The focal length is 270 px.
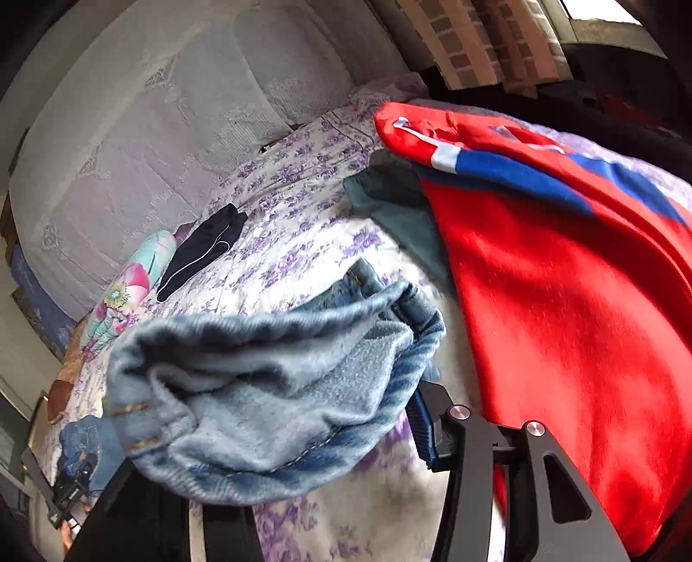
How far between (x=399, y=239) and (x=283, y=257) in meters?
0.166

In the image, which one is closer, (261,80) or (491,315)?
(491,315)

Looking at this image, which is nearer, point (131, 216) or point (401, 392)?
point (401, 392)

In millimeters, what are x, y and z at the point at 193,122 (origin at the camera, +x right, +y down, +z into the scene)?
(-495, -556, 615)

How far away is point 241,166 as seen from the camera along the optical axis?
71.1 cm

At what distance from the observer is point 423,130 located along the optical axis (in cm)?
27.3

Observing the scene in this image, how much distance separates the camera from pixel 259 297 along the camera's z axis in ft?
0.955

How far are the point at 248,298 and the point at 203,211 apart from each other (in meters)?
0.643

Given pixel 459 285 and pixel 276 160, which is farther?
pixel 276 160

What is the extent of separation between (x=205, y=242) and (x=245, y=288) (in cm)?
34.1

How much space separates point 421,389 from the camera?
0.094 metres

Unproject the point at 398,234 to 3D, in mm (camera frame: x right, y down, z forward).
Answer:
(46, -55, 235)

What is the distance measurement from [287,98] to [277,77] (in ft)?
0.269

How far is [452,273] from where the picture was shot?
0.162 meters

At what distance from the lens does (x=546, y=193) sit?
122mm

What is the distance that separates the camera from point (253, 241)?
17.96 inches

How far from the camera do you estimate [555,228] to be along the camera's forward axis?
0.386ft
